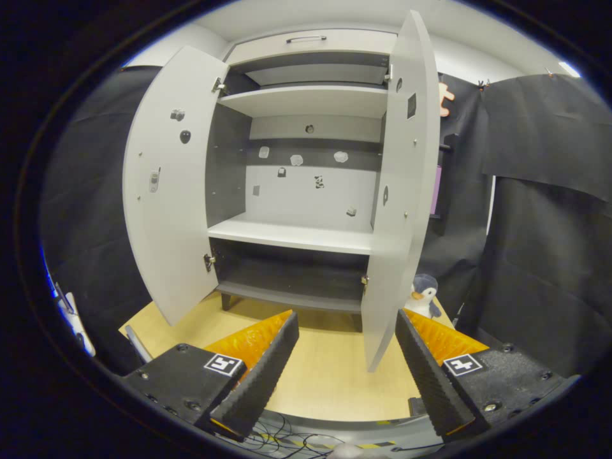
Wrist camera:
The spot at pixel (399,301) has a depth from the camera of 22 centimeters.
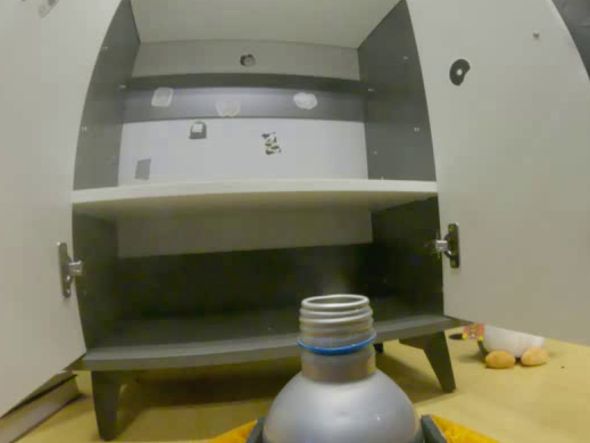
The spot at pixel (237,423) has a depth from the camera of 41 centimeters.
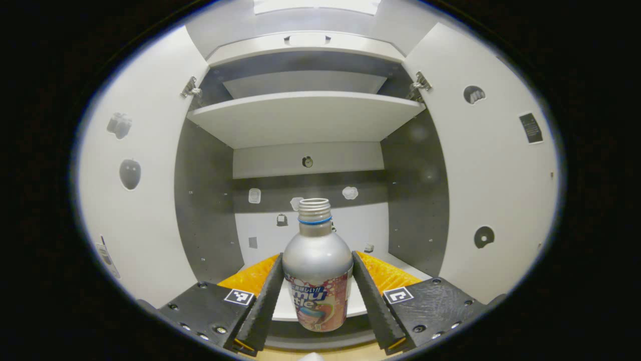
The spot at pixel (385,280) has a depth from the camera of 8 centimeters.
